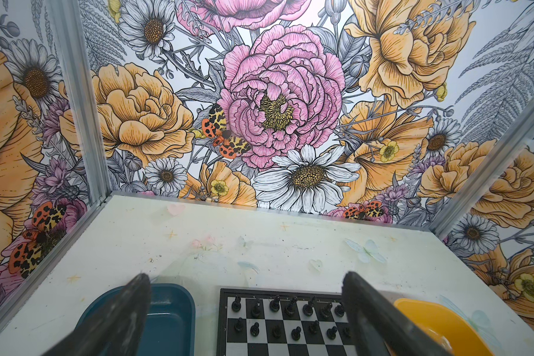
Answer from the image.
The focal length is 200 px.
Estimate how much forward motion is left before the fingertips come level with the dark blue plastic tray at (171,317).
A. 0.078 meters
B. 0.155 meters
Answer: B
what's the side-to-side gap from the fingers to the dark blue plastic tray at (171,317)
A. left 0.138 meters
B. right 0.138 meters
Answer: A
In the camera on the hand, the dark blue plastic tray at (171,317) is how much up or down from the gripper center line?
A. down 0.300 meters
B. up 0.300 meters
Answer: A
